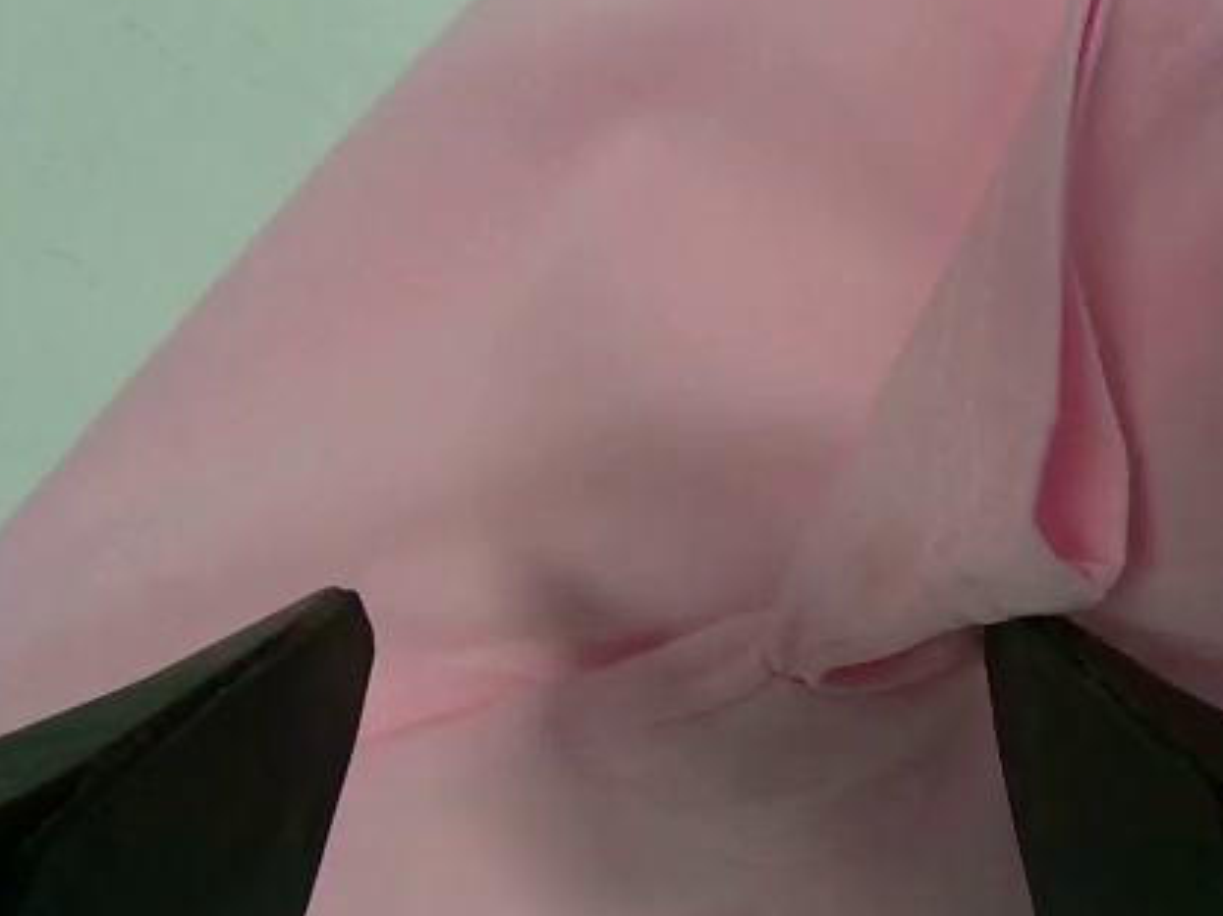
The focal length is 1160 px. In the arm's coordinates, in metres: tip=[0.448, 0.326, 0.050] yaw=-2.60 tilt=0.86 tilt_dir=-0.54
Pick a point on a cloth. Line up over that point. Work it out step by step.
Cloth: at (755, 354)
Spot straight below the gripper: (776, 574)
Offset right in the image ~ -0.005 m
Offset up in the image ~ 0.033 m
Image right, in the arm's axes = (cos(yaw), sin(yaw)) = (cos(-2.60), sin(-2.60)) = (-0.857, -0.516)
Image up, in the arm's axes = (-sin(yaw), cos(yaw)) = (0.516, -0.857)
Move = offset right * image right + offset up * image up = -0.005 * (-0.857, -0.516) + 0.033 * (0.516, -0.857) = (0.021, -0.026) m
Goal = tip + move = (0.448, 0.326) + (0.021, -0.026) = (0.469, 0.300) m
Length of the move = sqrt(0.021**2 + (-0.026)**2) = 0.033 m
Lined up already (within 0.02 m)? 0.033 >= 0.02, so no
